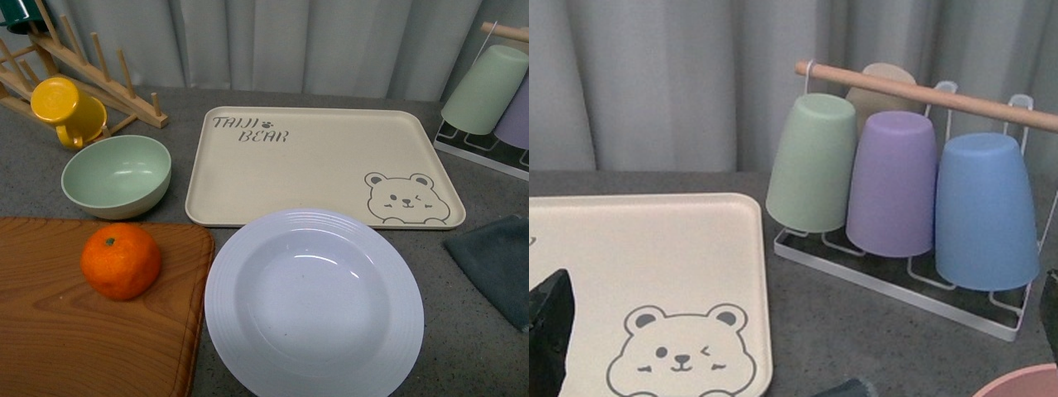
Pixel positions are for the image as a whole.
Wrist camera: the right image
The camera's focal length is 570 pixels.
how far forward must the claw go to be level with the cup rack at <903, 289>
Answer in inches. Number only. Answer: 11.8
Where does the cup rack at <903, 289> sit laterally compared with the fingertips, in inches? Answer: right 5.0
